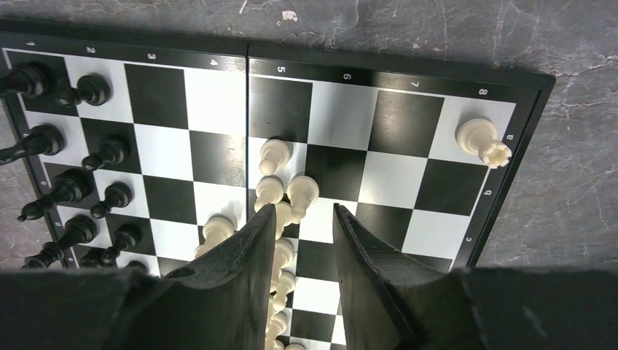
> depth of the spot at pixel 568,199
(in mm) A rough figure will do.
181mm
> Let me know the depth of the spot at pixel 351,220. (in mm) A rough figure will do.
118mm
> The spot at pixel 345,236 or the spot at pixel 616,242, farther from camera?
the spot at pixel 616,242
